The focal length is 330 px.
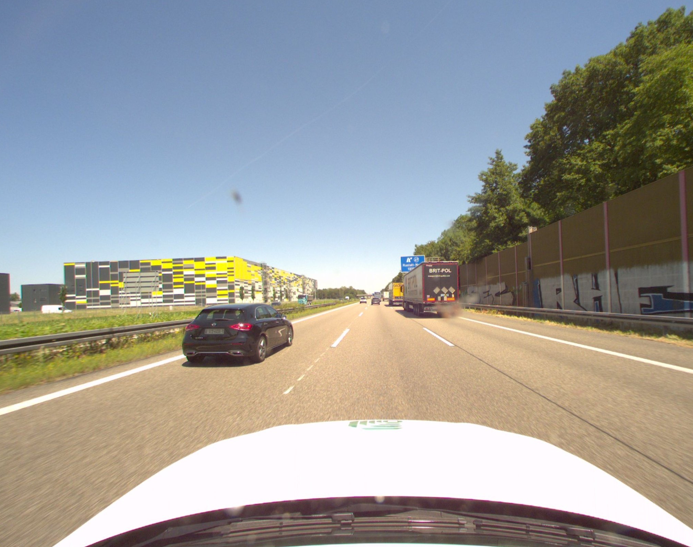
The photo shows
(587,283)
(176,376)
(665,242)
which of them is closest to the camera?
(176,376)

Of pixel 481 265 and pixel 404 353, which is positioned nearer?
pixel 404 353

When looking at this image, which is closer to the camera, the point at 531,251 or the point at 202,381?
the point at 202,381

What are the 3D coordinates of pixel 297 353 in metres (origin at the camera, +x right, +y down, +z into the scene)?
(-1.31, 2.23, 9.25)

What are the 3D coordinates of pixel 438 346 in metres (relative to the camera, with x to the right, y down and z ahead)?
(2.88, 2.24, 10.02)

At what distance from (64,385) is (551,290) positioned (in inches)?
924

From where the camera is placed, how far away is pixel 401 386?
557 centimetres

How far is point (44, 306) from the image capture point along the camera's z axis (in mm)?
81855

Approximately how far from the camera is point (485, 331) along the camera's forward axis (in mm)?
13639

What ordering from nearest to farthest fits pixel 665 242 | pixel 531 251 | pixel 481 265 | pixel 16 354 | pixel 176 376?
1. pixel 176 376
2. pixel 16 354
3. pixel 665 242
4. pixel 531 251
5. pixel 481 265

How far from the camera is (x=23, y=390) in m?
6.09

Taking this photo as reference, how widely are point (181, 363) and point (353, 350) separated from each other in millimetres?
5044

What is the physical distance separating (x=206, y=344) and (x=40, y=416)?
2.15m

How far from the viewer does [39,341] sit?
814cm

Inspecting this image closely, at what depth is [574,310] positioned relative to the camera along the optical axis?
18.2m

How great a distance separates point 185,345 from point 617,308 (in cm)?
1803

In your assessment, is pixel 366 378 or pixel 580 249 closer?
pixel 366 378

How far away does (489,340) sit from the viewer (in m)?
10.9

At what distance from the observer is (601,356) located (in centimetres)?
757

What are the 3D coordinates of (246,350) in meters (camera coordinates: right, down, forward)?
(-2.58, 2.00, 8.78)

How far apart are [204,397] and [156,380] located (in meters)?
1.88

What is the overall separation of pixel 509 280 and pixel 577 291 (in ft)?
43.3

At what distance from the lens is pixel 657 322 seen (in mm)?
10546
